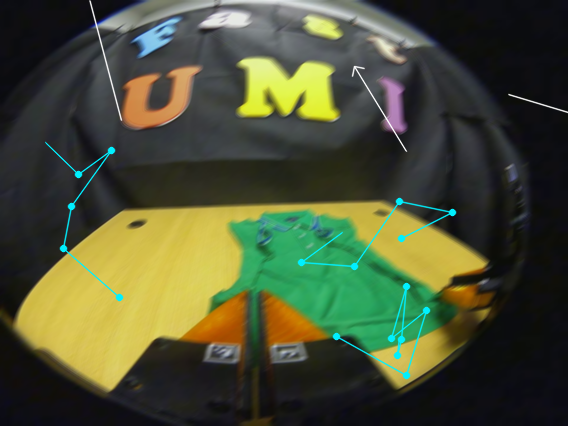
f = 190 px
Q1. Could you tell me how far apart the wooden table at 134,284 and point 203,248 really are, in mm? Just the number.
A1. 170

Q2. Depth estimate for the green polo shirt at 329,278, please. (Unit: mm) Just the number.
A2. 281

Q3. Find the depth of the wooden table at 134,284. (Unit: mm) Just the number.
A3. 216

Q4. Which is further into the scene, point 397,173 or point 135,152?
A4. point 397,173

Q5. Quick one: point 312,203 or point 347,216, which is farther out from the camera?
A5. point 312,203

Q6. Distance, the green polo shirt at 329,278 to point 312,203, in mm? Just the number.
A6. 429

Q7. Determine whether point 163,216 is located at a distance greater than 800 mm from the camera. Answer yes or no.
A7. no

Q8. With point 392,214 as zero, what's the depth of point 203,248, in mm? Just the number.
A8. -244

